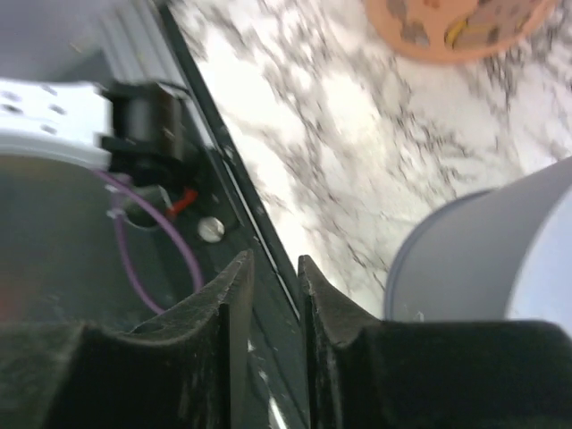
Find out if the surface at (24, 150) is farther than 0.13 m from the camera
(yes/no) Yes
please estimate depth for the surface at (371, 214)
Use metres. 0.387 m
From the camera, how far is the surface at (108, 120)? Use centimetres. 29.7 cm
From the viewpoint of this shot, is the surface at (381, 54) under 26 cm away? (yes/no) No
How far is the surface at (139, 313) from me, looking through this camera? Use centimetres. 43.1 cm
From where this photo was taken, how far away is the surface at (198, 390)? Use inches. 2.7 in
